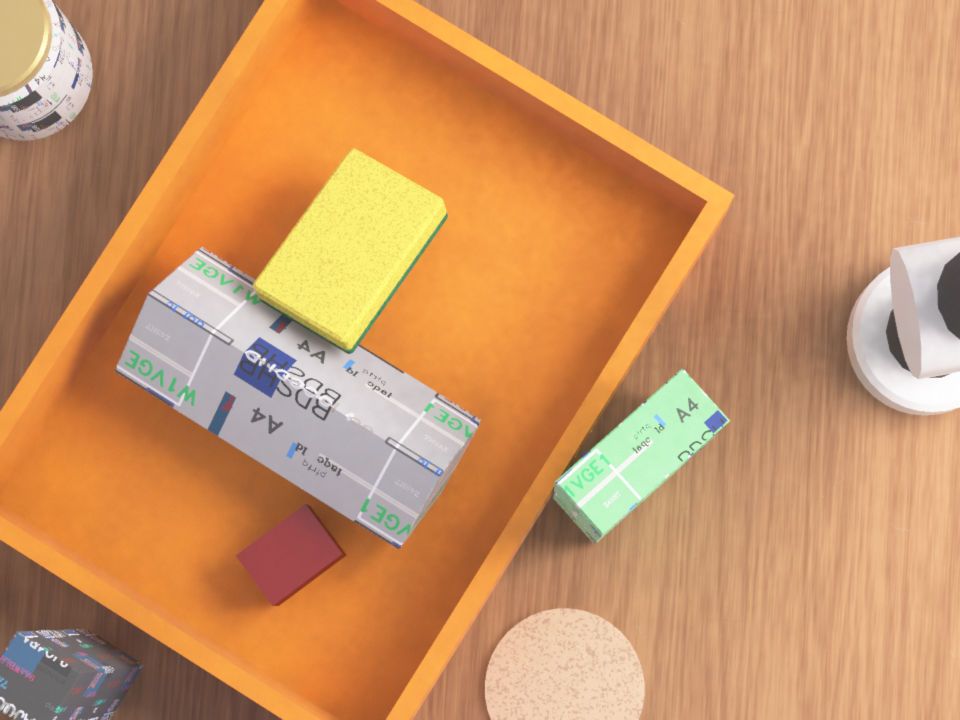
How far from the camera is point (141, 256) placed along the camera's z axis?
1448mm

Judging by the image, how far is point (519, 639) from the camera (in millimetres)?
1446

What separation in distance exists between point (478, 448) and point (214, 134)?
251mm

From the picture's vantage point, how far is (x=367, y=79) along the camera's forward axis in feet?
4.876

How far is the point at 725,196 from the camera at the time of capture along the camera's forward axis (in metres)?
1.400

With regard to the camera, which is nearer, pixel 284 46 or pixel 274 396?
pixel 274 396

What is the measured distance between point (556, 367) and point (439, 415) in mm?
94

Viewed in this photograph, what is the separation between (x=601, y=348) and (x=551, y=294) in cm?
4.6

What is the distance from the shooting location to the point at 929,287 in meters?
1.248

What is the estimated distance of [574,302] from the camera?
57.80 inches

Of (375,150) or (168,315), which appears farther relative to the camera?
(375,150)

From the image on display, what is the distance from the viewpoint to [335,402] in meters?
1.376

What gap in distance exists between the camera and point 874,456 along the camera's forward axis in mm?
1456

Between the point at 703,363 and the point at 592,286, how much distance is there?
0.083m

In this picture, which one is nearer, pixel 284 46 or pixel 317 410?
pixel 317 410

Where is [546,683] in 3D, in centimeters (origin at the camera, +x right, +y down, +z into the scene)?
(4.0, 19.7, 144.3)

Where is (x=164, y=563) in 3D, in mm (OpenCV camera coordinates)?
(-194, 125, 1458)

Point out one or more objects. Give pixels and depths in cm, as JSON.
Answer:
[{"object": "block", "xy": [291, 555], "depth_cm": 142.2}, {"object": "sponge", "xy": [351, 250], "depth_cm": 140.1}]
